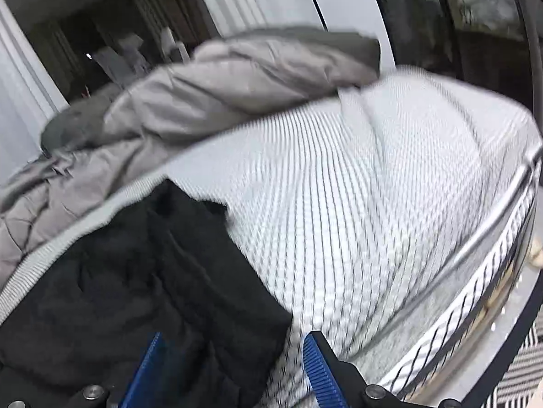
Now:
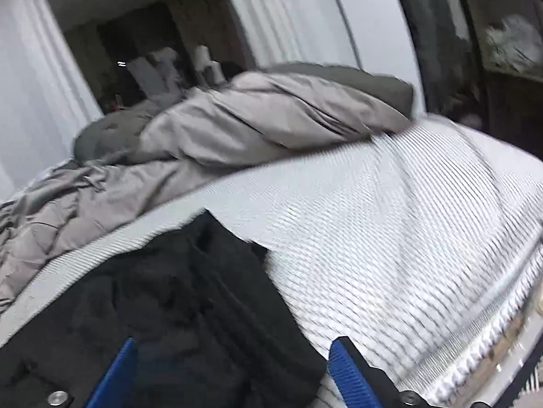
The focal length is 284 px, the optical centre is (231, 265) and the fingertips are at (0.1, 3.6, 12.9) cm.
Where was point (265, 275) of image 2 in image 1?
[225, 233]
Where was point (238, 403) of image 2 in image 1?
[195, 369]
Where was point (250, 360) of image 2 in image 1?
[206, 321]
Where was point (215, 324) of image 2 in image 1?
[172, 289]
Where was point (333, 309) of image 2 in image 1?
[299, 259]
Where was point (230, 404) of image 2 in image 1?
[186, 371]
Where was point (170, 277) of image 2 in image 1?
[131, 250]
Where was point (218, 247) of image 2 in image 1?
[175, 211]
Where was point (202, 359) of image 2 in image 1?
[156, 325]
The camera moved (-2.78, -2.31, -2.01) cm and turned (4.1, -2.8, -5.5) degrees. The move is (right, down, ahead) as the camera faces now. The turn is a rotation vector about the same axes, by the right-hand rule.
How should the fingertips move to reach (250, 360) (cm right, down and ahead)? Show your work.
In image 1: (206, 321)
Lens distortion: small
With the camera's turn undone = (206, 321) rotated by (-4.1, 2.8, 5.5) degrees = (213, 340)
Parallax in x = 213 - 250 = -37 px
Pixels from centre = 213 - 231 = -18 px
Depth = (focal length · move right - pixels from centre · move ahead) / parallax = (284 · (-2.78) - (-18) · (-2.01)) / (-37) = (-789.52 - 36.18) / (-37) = -825.7 / (-37) = 22.3 cm
Right of the camera ≈ 1.5 cm
Down from the camera ≈ 7.8 cm
Offset = (right, down, depth) - fingertips = (1.5, 7.8, 22.3) - (0.1, 3.6, 12.9) = (1.4, 4.2, 9.4) cm
Between the fingers? no
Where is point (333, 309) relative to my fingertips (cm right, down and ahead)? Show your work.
In image 1: (299, 259)
Lens distortion: too large to triangulate
Estimated depth ≈ 25.3 cm
Right of the camera ≈ 9.7 cm
Down from the camera ≈ 4.1 cm
Offset = (right, down, depth) - fingertips = (9.7, 4.1, 25.3) - (0.1, 3.6, 12.9) = (9.6, 0.5, 12.4) cm
Between the fingers? no
